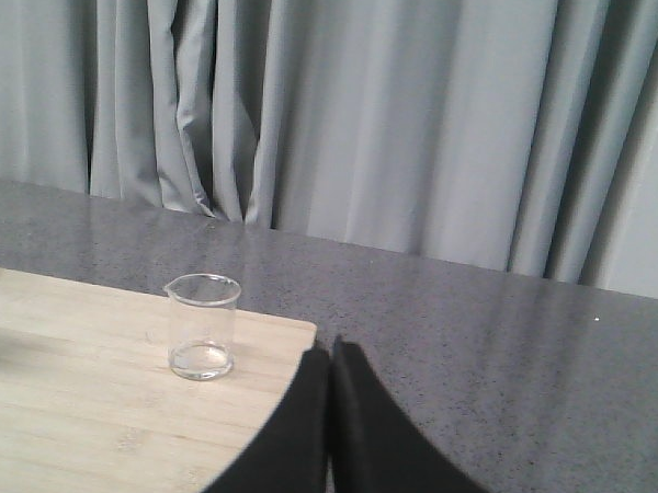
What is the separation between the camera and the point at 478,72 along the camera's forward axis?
0.70 metres

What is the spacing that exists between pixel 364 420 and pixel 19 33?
2.931 feet

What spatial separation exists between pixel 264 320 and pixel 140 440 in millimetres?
176

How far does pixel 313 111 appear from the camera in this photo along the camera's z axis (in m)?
0.77

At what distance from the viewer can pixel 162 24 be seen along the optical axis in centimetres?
71.6

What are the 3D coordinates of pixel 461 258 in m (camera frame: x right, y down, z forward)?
(0.192, 0.017, 0.778)

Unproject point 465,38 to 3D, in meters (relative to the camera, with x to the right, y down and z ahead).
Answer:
(0.178, -0.271, 0.699)

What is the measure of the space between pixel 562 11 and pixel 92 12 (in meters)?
0.64

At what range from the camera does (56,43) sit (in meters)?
0.77

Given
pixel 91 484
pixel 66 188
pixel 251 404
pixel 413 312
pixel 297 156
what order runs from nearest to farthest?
pixel 91 484, pixel 251 404, pixel 413 312, pixel 297 156, pixel 66 188

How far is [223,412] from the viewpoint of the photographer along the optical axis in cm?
34.6

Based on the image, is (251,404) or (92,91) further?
(92,91)

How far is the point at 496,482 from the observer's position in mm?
347

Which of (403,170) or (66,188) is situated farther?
(66,188)

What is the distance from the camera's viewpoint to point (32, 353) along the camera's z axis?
0.38 meters

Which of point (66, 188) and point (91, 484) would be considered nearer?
point (91, 484)

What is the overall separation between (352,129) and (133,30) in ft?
1.08

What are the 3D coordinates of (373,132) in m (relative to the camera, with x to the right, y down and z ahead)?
(0.061, -0.157, 0.731)

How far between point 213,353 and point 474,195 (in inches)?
19.21

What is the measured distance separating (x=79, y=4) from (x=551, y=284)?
0.77 m

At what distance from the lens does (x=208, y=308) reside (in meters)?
0.36

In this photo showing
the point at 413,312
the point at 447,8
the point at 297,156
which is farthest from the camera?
the point at 297,156

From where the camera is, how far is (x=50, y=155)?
2.709ft
